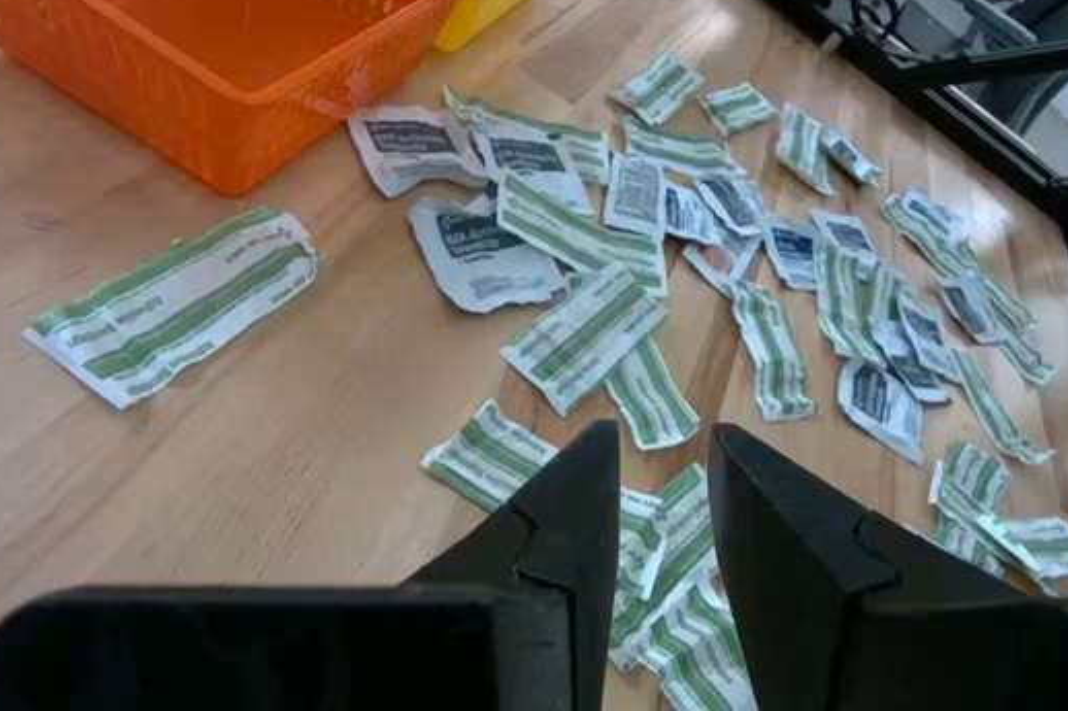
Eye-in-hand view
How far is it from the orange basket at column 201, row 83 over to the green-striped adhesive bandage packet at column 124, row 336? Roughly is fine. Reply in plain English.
Taking depth into account, the orange basket at column 201, row 83 and the green-striped adhesive bandage packet at column 124, row 336 are 8 cm apart.
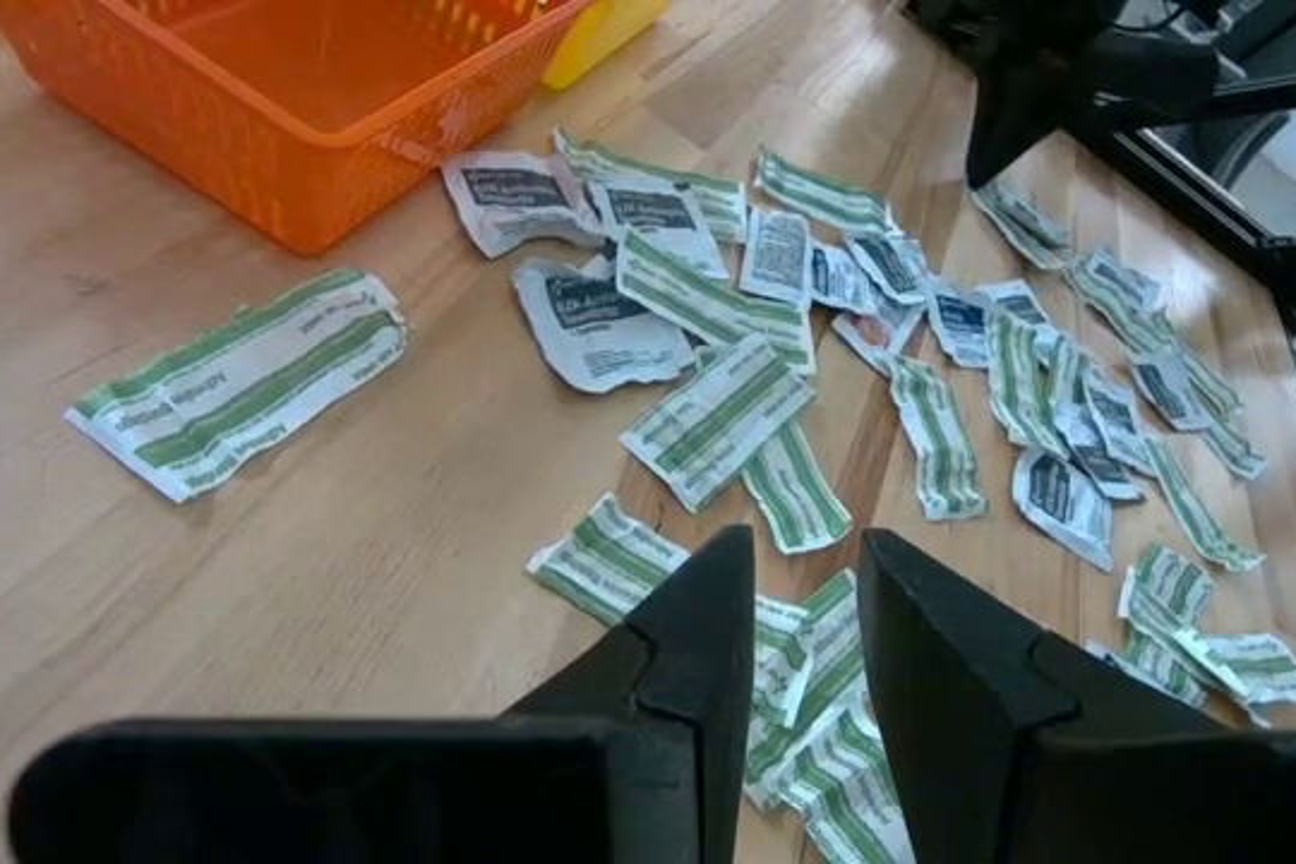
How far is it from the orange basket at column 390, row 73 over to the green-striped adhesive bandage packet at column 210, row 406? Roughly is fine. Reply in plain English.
Taking depth into account, the orange basket at column 390, row 73 and the green-striped adhesive bandage packet at column 210, row 406 are 16 cm apart.
